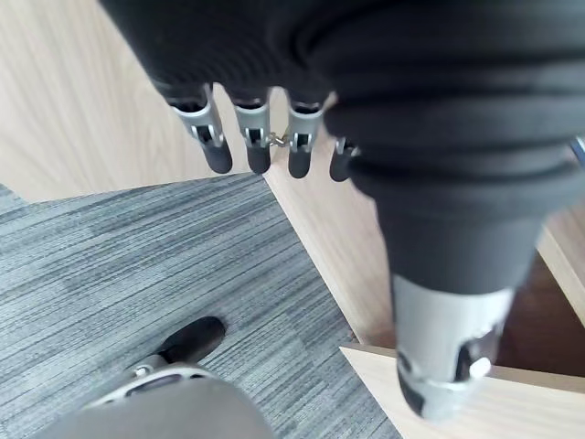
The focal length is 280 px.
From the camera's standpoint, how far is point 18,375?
43.1cm

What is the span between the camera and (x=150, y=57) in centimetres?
6.3

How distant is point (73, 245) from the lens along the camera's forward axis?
505 mm

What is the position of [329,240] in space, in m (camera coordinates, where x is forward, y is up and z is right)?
(0.611, -0.030, 0.066)

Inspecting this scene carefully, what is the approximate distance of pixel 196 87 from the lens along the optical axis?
81 mm

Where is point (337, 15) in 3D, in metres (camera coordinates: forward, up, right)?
(0.038, 0.029, 0.005)

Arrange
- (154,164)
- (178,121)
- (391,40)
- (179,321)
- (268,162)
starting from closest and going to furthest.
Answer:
(391,40), (268,162), (178,121), (154,164), (179,321)

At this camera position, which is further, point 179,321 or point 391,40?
point 179,321

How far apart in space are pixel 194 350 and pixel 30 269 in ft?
1.03

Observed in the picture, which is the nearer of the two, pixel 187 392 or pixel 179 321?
pixel 187 392

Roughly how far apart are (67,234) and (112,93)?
355 mm

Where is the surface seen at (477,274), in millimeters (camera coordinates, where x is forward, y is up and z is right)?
(44, -8, 29)

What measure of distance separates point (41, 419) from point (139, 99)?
1.688ft

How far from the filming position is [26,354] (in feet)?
1.45

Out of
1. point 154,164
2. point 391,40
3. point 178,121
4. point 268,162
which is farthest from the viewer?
point 154,164

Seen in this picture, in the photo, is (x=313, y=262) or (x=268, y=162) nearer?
(x=268, y=162)

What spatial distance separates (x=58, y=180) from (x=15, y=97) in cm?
18.5

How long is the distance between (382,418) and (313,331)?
0.804ft

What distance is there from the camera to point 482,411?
36.0 cm

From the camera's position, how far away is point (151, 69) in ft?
0.23

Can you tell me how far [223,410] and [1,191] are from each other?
0.61m

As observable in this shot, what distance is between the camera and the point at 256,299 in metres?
0.58

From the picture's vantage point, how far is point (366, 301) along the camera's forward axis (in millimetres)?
604
